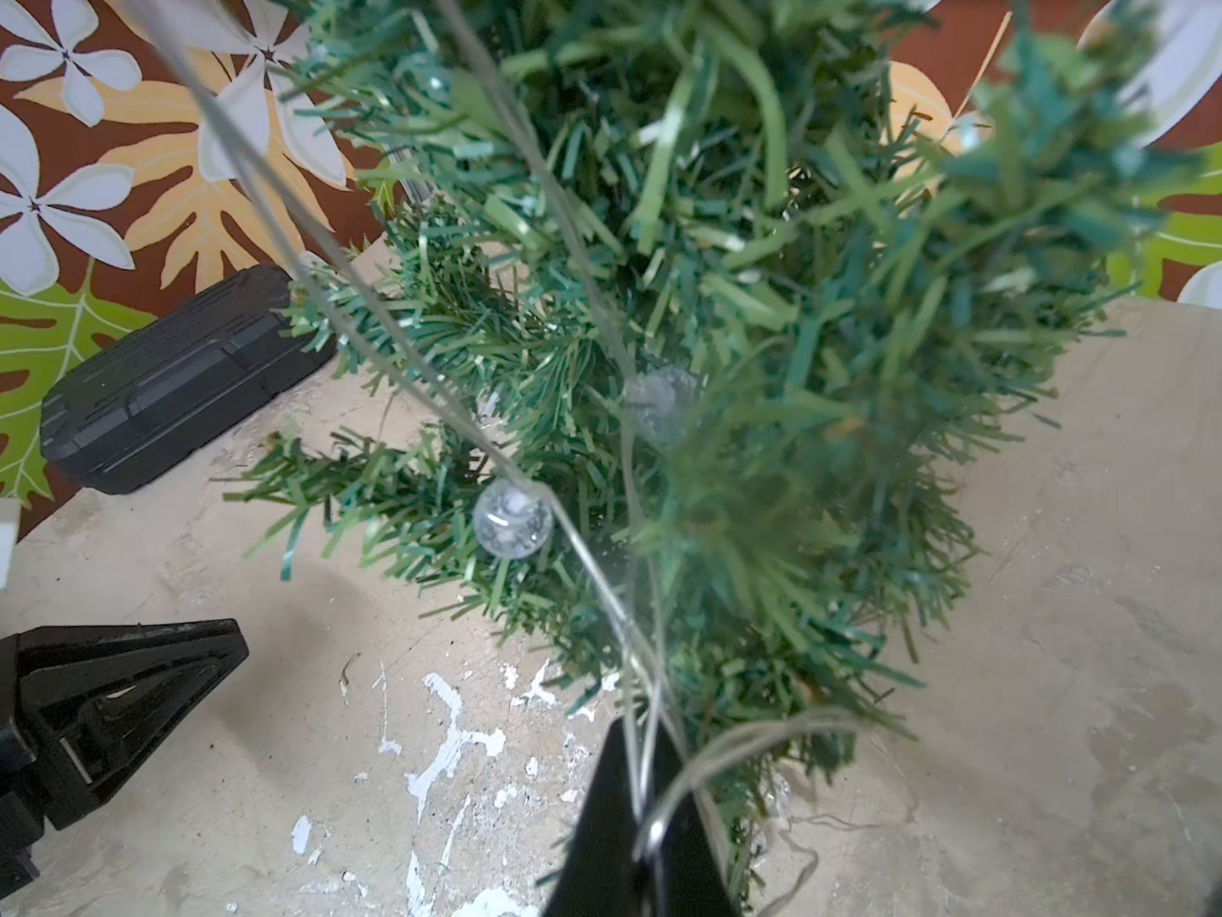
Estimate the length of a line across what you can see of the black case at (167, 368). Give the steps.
Actual size ≈ 13.1 cm
Edges: (142, 329), (213, 439)
Size in the image = √((213 − 142)² + (439 − 329)²) = 131 px
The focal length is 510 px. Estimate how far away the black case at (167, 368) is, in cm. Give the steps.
Depth = focal length × actual size / size in the image = 510 × 13.1 / 131 = 51.0 cm
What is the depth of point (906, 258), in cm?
6.5
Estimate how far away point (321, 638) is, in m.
0.363
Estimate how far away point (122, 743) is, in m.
0.247
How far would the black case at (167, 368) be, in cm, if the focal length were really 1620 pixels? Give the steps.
Depth = focal length × actual size / size in the image = 1620 × 13.1 / 131 = 162.0 cm
